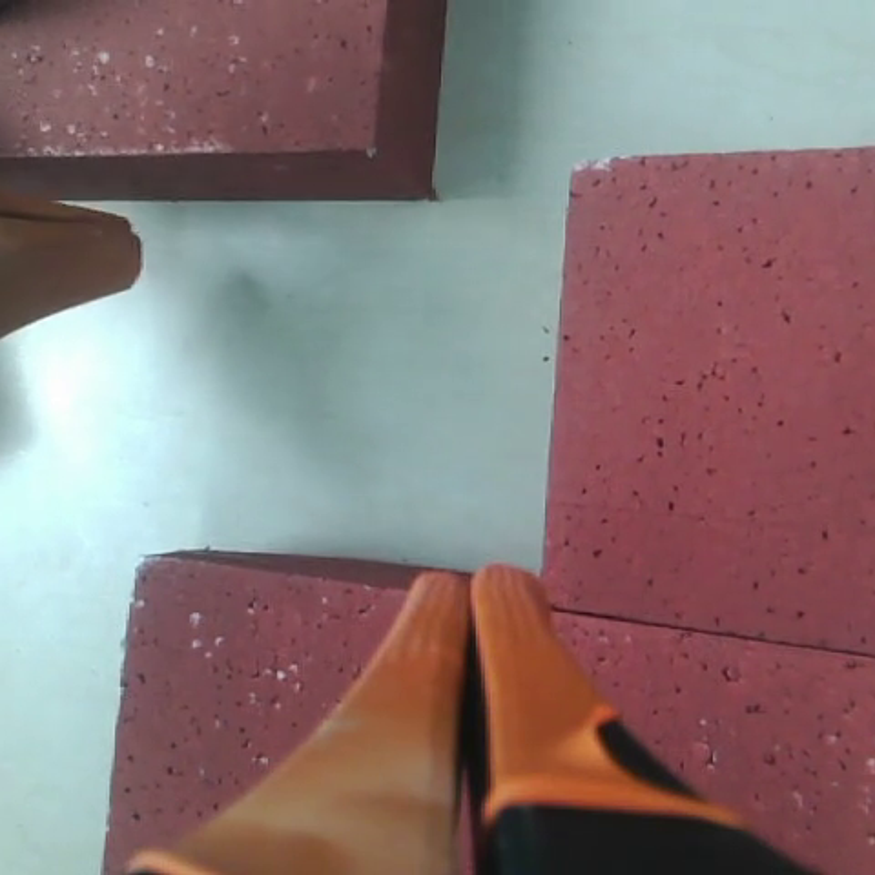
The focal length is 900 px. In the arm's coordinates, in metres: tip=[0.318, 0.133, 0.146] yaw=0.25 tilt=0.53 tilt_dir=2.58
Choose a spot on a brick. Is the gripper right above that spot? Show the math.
Brick: at (113, 99)
Going straight down, the gripper lands at: (632, 538)
Gap right in the image ≈ -0.173 m
Gap up in the image ≈ 0.129 m
Image right, in the arm's axes = (cos(yaw), sin(yaw)) = (cos(0.25), sin(0.25)) = (0.969, 0.247)
Image up, in the arm's axes = (-sin(yaw), cos(yaw)) = (-0.247, 0.969)
Move = gap right × image right + gap up × image up = -0.173 × (0.969, 0.247) + 0.129 × (-0.247, 0.969) = (-0.199, 0.082) m
New position = tip + move = (0.318, 0.133) + (-0.199, 0.082) = (0.119, 0.215) m
Length of the move = √((-0.199)² + 0.082²) = 0.215 m
Lined up (within 0.02 m)? 0.215 ≥ 0.02, so no
